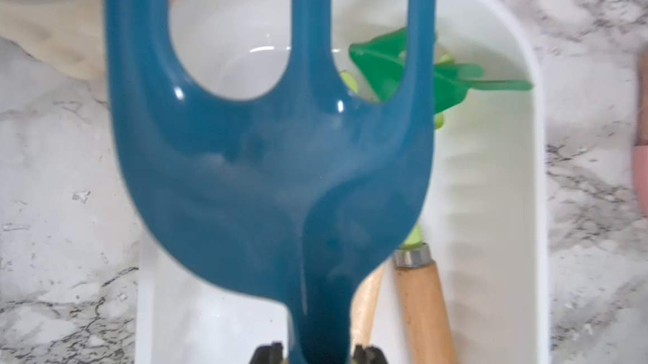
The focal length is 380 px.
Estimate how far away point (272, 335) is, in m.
0.20
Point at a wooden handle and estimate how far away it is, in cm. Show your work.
Position in the image: (429, 335)
Edge pixels: (410, 353), (453, 344)
Apparent size = √((453 − 410)² + (353 − 344)²) = 44 px
Actual size ≈ 2.2 cm
Depth = focal length × actual size / apparent size = 380 × 2.2 / 44 = 19.0 cm
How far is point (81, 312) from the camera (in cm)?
18.5
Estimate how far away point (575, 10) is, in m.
0.25
